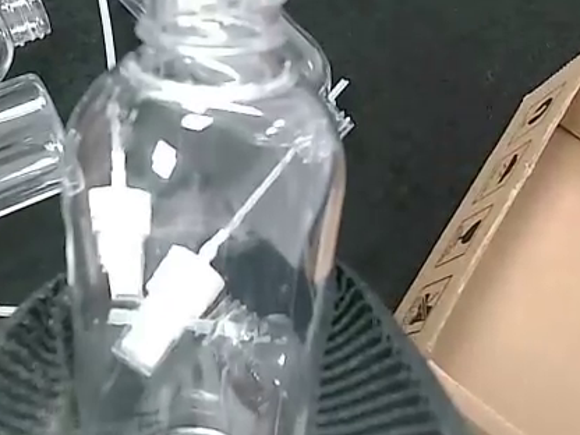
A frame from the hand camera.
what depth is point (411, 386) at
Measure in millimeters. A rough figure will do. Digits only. 114
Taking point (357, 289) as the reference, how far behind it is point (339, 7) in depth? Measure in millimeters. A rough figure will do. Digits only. 133
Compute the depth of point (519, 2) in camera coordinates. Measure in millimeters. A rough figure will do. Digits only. 298
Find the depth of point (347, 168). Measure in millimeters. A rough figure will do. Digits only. 257
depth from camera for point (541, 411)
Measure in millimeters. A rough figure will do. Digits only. 247
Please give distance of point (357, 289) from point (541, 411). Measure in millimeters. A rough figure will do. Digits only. 142
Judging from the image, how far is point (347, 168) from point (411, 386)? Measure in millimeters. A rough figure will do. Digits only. 151
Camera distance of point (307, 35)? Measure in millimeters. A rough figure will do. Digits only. 266
